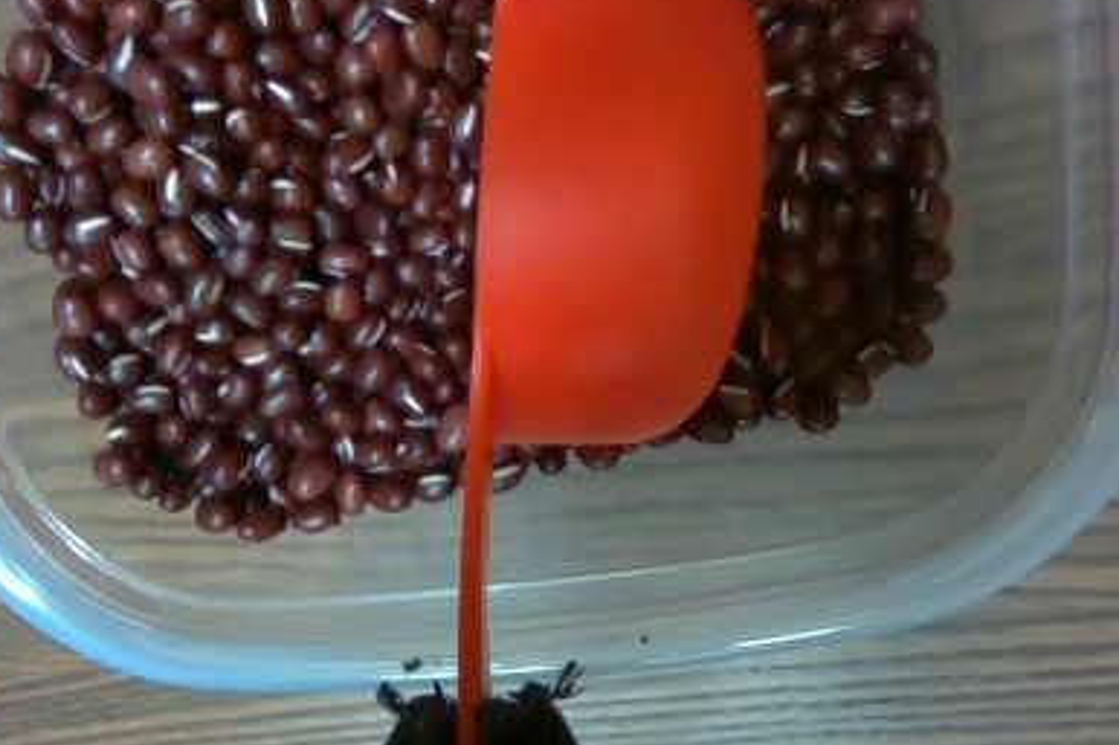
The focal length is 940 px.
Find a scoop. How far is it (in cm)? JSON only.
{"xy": [627, 85], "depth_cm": 9.4}
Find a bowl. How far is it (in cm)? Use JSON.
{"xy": [795, 537], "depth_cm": 19.0}
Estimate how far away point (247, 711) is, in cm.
23.1
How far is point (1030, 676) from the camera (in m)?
0.19
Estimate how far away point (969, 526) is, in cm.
18.2
